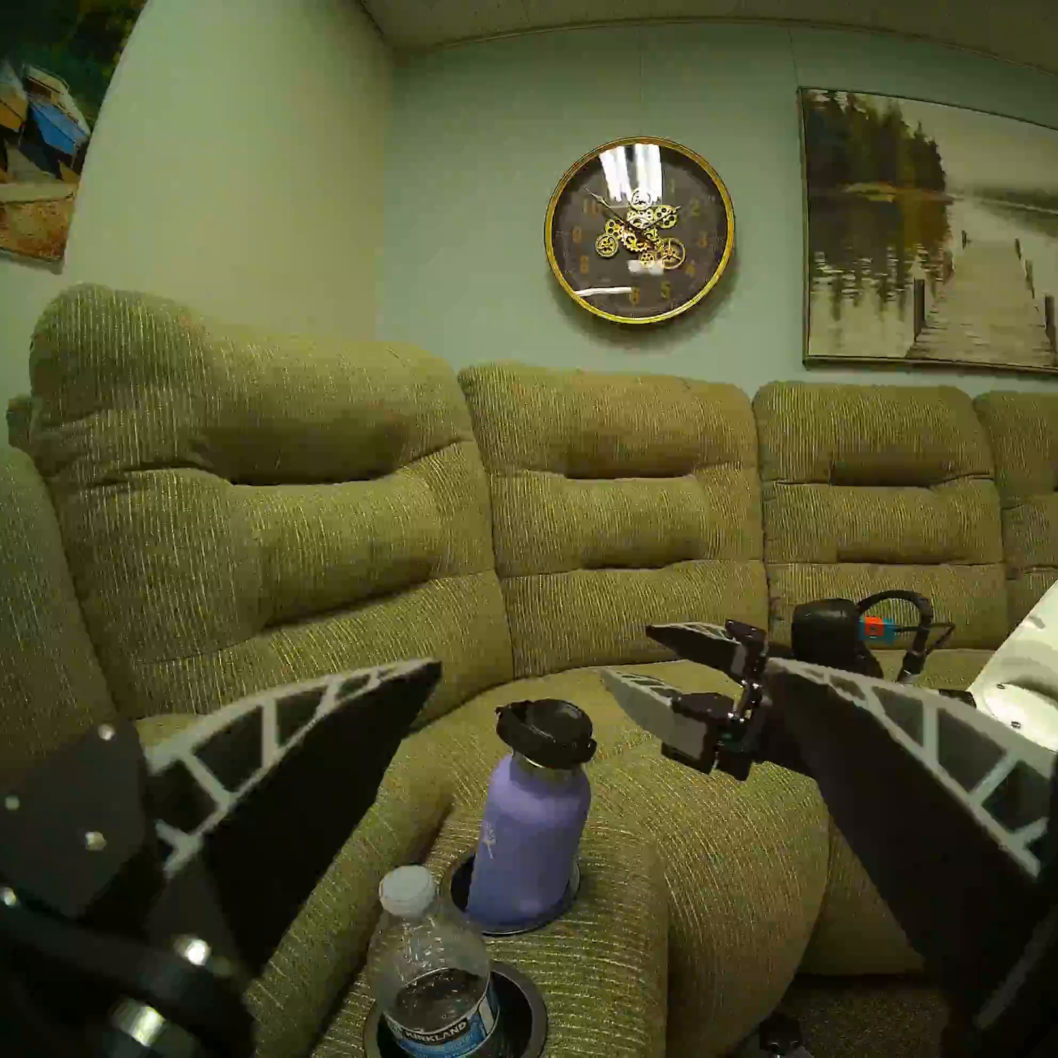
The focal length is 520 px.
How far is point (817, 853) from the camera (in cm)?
62.0
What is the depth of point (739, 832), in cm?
57.8
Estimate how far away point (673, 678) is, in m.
0.990
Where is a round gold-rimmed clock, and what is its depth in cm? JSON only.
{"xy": [641, 215], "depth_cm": 158.1}
